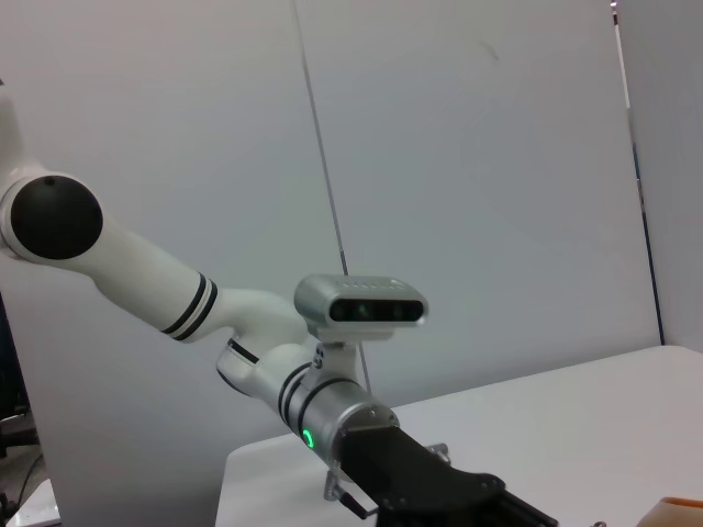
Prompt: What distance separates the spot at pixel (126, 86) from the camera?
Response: 85.3 centimeters.

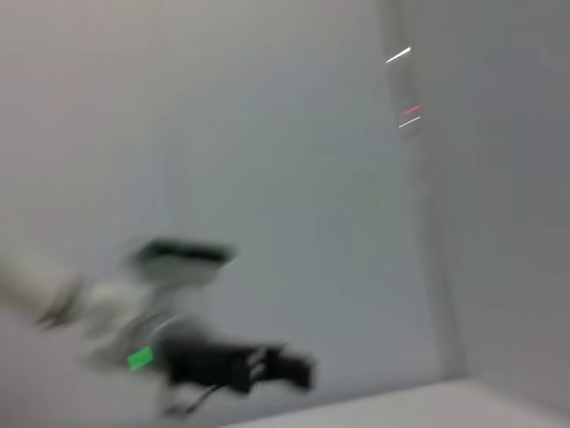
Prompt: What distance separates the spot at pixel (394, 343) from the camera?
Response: 95.8 centimeters.

